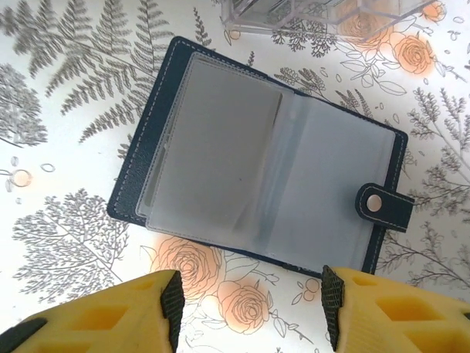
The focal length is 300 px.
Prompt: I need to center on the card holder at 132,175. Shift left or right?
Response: Easy: left.

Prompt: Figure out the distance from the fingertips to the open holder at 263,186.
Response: Something like 81 mm.

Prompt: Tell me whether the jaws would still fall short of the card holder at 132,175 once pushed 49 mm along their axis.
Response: Yes.

